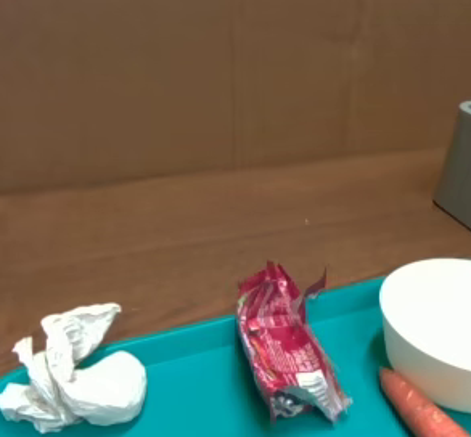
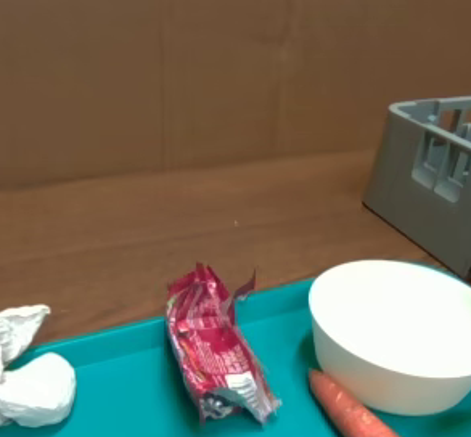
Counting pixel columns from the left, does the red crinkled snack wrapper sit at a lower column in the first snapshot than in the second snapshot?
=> No.
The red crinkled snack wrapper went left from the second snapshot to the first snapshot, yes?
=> No.
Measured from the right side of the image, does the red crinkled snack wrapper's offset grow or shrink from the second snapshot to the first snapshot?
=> Shrink.
